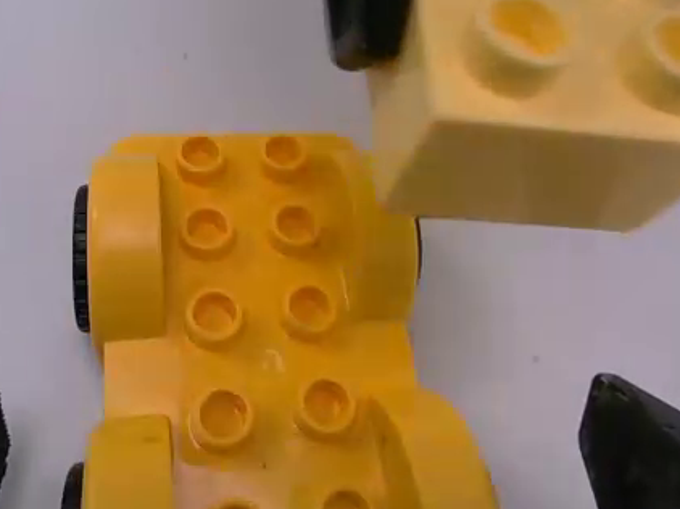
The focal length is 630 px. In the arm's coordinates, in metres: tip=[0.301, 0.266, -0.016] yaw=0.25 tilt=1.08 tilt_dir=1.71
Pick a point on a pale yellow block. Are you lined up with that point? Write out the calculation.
Pale yellow block: pixel (559, 171)
Where the gripper would land if it went straight down: (291, 414)
Gap right in the picture ≈ 0.018 m
Gap up in the picture ≈ 0.011 m
Picture right, in the arm's axes = (cos(yaw), sin(yaw)) = (cos(0.25), sin(0.25)) = (0.969, 0.247)
Picture up, in the arm's axes = (-sin(yaw), cos(yaw)) = (-0.247, 0.969)
Move = gap right × picture right + gap up × picture up = 0.018 × (0.969, 0.247) + 0.011 × (-0.247, 0.969) = (0.015, 0.015) m
Goal = tip + move = (0.301, 0.266) + (0.015, 0.015) = (0.316, 0.281) m
Length of the move = √(0.015² + 0.015²) = 0.021 m
Lined up (within 0.02 m)? 0.021 ≥ 0.02, so no
